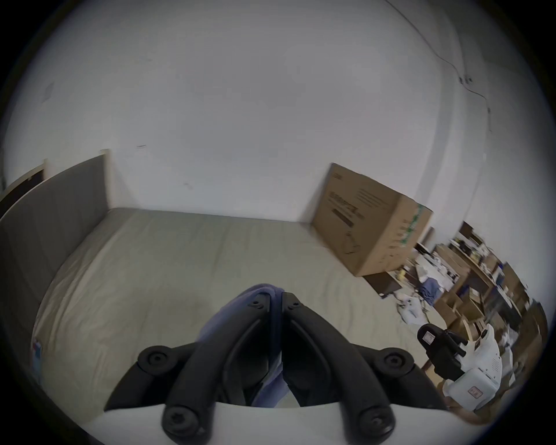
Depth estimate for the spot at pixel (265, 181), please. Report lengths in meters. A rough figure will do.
1.03 m

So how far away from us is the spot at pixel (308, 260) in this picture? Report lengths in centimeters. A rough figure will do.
85 cm

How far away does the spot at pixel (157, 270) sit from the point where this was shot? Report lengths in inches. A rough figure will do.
20 in

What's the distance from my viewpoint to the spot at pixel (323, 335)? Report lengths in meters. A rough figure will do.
0.06 m

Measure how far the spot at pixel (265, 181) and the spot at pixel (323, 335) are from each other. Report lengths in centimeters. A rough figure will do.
103 cm

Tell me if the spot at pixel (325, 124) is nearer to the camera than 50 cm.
No

